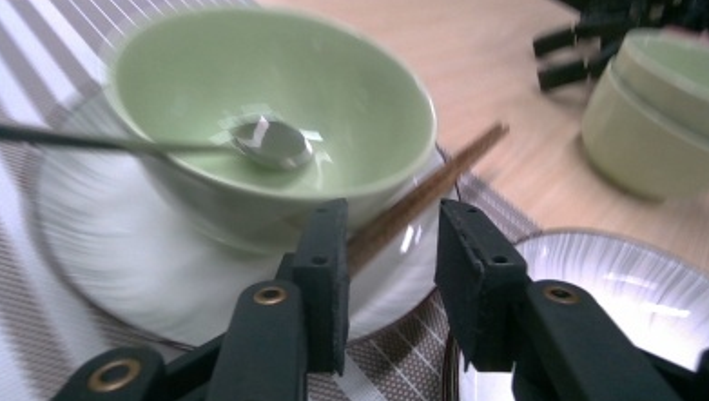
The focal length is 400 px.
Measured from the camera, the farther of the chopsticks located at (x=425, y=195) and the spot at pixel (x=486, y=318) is the chopsticks located at (x=425, y=195).
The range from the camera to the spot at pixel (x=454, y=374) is 0.128 m.
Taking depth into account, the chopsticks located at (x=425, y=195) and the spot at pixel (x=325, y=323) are 0.121 m apart.
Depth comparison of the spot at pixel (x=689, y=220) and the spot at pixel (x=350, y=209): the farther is the spot at pixel (x=689, y=220).
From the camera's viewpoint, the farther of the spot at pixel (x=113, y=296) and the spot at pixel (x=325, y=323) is the spot at pixel (x=113, y=296).
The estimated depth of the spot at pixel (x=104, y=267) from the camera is 0.151 m.
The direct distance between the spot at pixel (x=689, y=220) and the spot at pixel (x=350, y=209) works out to 0.310 m.
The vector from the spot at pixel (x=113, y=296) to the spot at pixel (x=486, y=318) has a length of 0.126 m.
